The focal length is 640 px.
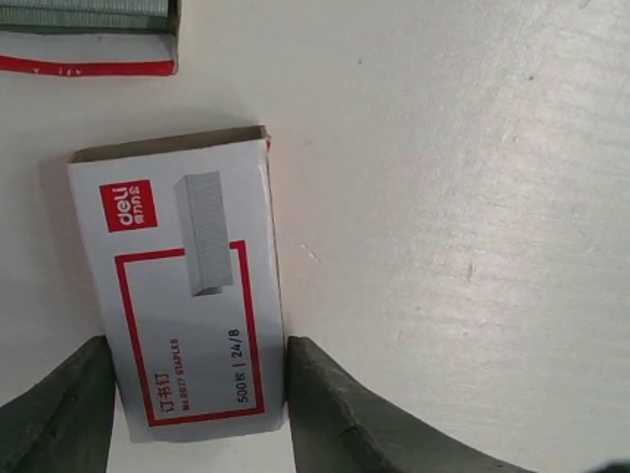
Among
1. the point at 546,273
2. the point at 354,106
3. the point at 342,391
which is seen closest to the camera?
the point at 342,391

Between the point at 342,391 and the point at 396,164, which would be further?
the point at 396,164

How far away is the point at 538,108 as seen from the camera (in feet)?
0.466

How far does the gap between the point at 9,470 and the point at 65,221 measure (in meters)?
0.076

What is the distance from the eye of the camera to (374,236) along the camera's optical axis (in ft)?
0.480

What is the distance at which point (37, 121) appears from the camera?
0.123 metres

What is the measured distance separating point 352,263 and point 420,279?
17 millimetres

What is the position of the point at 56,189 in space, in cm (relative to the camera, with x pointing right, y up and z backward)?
(-5.5, 1.0, -12.9)

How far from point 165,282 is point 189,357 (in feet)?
0.061

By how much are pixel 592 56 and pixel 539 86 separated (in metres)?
0.011

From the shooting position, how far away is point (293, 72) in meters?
0.130

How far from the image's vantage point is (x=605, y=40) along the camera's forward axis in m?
0.139

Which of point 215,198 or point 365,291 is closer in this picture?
point 215,198

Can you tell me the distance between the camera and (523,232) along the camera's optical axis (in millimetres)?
152

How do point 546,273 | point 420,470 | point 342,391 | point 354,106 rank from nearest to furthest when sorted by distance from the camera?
point 420,470 < point 342,391 < point 354,106 < point 546,273

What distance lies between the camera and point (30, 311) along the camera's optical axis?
0.138 meters

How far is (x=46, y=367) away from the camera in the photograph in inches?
5.67

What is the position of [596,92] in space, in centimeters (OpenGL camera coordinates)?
(5.7, 2.9, -14.3)

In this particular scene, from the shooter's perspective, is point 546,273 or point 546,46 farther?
point 546,273

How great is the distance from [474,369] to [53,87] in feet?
0.389

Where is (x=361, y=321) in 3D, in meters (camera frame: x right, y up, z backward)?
(0.010, -0.020, -0.154)

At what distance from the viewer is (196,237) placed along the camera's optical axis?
4.97 inches

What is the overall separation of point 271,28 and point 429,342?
0.270 ft
